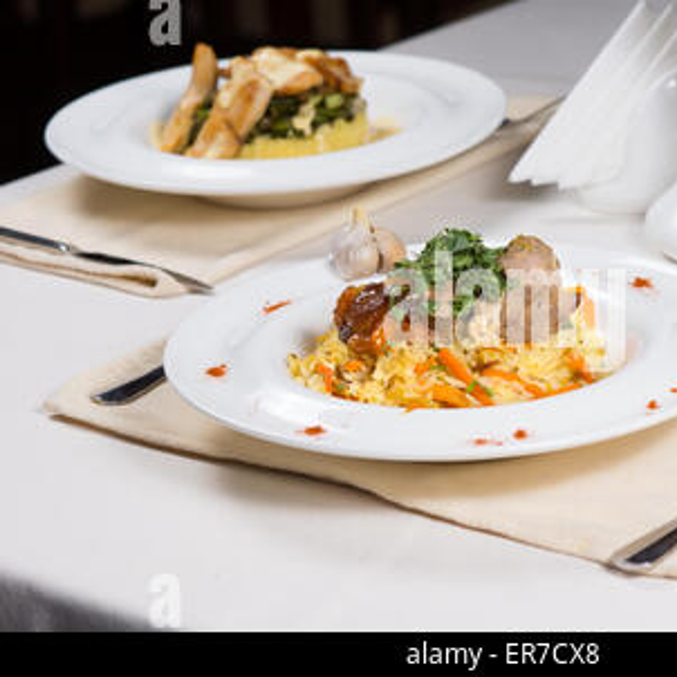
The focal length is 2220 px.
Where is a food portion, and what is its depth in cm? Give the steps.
Pixel: (458, 330)
Edges: (288, 357), (595, 312)
Span in pixels = √((595 - 288)² + (357 - 312)²) = 310 px
Real span ≈ 15.4 cm
Distance from the camera = focal length × real span / span in pixels = 2220 × 15.4 / 310 = 110.3 cm
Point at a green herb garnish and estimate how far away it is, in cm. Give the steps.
Pixel: (456, 265)
Edges: (400, 263), (505, 281)
Span in pixels = √((505 - 400)² + (281 - 263)²) = 107 px
Real span ≈ 5.4 cm
Distance from the camera = focal length × real span / span in pixels = 2220 × 5.4 / 107 = 112.0 cm
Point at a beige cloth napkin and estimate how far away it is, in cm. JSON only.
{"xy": [559, 480], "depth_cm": 104.8}
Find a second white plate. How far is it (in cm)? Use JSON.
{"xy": [608, 409], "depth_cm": 104.1}
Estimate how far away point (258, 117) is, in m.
1.462
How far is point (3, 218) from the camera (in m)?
1.428
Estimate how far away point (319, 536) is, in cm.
102.5
